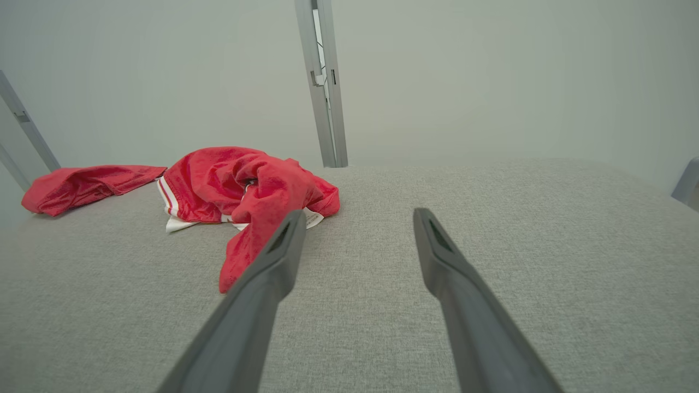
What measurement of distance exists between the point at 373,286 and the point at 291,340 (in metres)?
0.079

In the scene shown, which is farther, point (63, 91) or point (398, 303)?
point (63, 91)

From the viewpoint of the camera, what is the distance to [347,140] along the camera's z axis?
755 mm

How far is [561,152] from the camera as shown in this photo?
27.51 inches

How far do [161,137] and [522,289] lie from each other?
96.5 cm

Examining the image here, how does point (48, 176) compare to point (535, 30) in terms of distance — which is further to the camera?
point (535, 30)

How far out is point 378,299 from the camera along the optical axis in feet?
0.737

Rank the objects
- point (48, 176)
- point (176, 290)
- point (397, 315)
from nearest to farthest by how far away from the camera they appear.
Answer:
point (397, 315) < point (176, 290) < point (48, 176)

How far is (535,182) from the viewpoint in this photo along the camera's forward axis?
1.207 ft

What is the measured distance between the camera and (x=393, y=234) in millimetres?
290

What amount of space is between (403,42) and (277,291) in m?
0.675

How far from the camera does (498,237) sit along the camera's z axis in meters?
0.275

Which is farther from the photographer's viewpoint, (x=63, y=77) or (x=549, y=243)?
(x=63, y=77)

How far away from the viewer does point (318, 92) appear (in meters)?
0.698

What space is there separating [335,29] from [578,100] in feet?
1.985

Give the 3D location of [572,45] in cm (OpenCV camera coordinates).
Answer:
(49.6, -33.3, 57.7)

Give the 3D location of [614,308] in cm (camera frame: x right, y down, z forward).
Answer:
(20.4, 8.7, 19.9)

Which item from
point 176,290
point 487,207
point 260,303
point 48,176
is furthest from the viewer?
point 48,176

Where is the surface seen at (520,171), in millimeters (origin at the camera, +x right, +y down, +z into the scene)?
(256, -35, 400)

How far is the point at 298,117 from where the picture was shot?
73.4cm

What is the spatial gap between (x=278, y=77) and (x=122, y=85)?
0.469 meters

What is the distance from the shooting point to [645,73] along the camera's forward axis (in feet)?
1.912

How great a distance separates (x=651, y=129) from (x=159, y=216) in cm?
107.7
